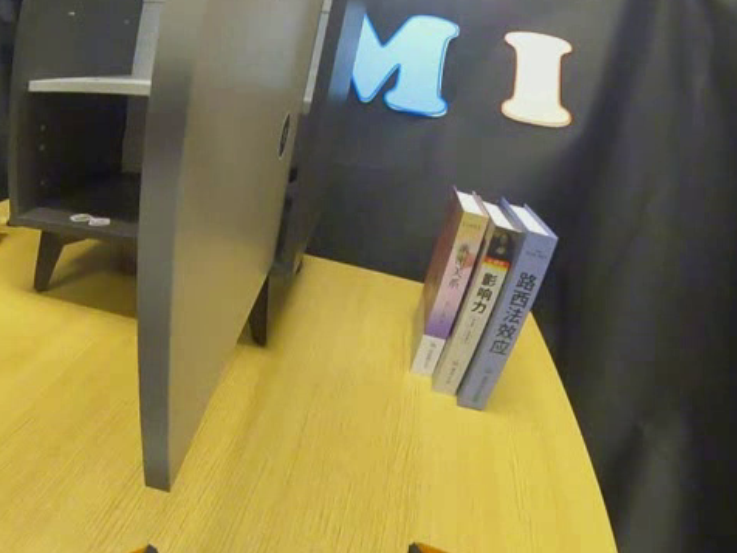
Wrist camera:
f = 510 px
- Not the pixel distance, the real one: how far is the door at (x=214, y=168) from the spot at (x=429, y=110) in millimetres?
= 891
- Not the pixel distance, the real one: how far is the spot at (x=562, y=271) from the spot at (x=352, y=425) in millimetres?
= 734
- Not the pixel distance, the real one: how far is the spot at (x=11, y=161) from the spot at (x=564, y=460) in millimetres?
= 727
- Not the pixel distance, the real one: how far is the spot at (x=366, y=491) from the spot at (x=646, y=180) in millimetres?
= 889
- How much distance separates the camera from the door at (x=214, y=168) in millimetres?
= 205
- I want to know how far the spot at (x=366, y=491) is from the camera. In millimetres, please.
= 392
- Estimate the camera's range to the spot at (x=564, y=460). In millimetres, please.
= 493
- Camera-to-spot at (x=352, y=425) range in millimetres?
= 472
